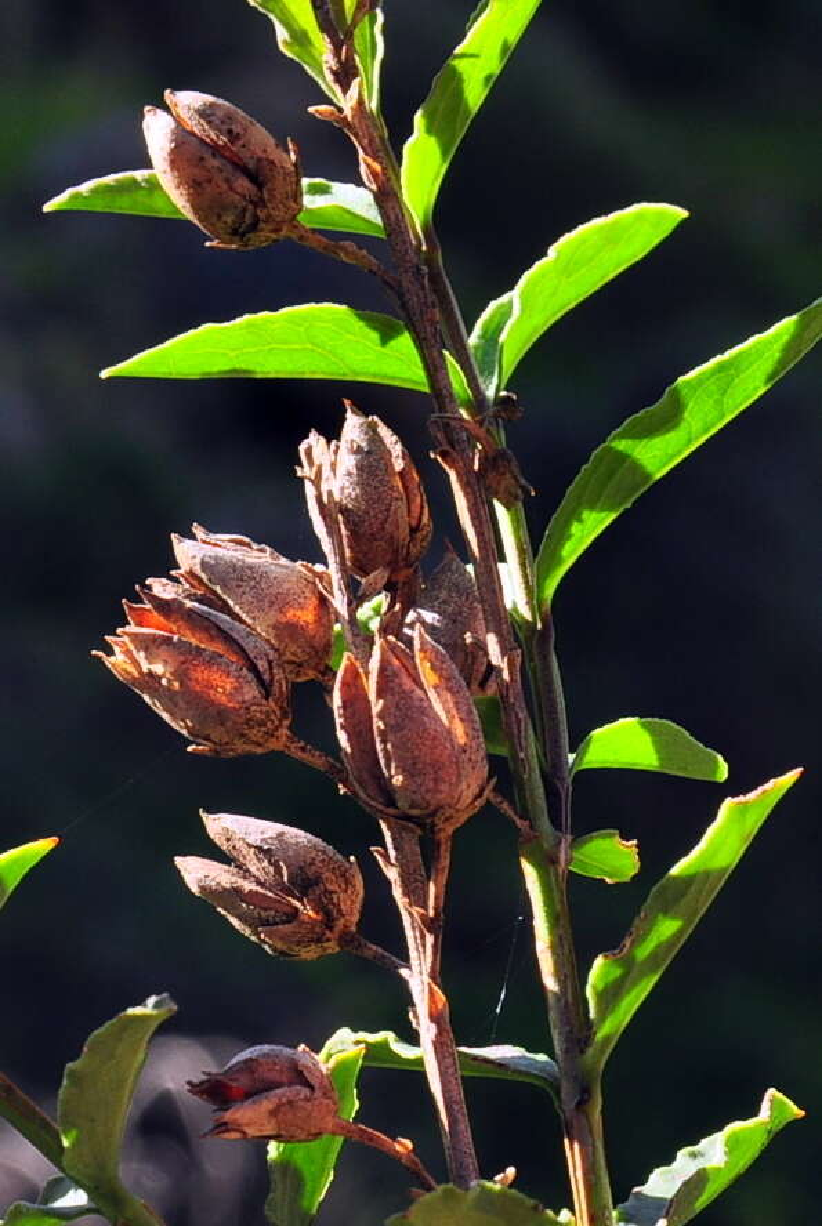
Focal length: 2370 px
(1) What does the brown seed capsule seen at column 412, row 733 measure lengthwise?
Solution: Estimated 0.5in.
(2) Hey, how wide's the brown seed capsule seen at column 412, row 733?
Solution: Something like 0.4in.
(3) Determine the distance from the blurred green leaf seen at column 292, row 349 to the brown seed capsule seen at column 412, row 733.
Solution: Around 1.8in.
(4) I'd like the real length of the blurred green leaf seen at column 292, row 349, please.
Solution: Somewhere around 1.1in.
